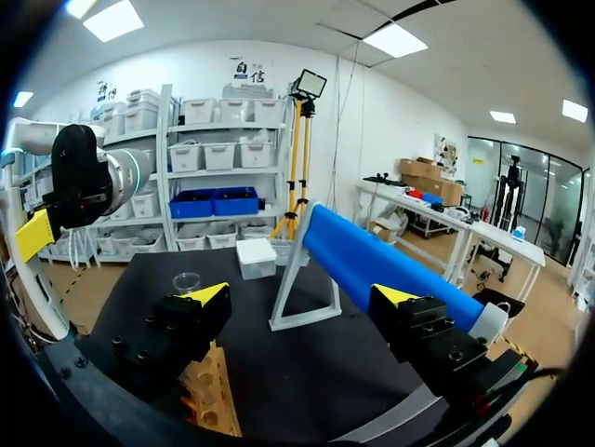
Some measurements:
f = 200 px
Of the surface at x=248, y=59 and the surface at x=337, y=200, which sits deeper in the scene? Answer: The surface at x=337, y=200 is the more distant one.
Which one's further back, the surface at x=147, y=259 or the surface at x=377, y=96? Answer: The surface at x=377, y=96, I'd say.
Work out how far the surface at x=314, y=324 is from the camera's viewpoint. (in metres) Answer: 0.39 m from the camera.
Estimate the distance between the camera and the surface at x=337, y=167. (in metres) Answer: Its depth is about 2.60 m.
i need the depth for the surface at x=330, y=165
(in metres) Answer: It's about 2.55 m away.
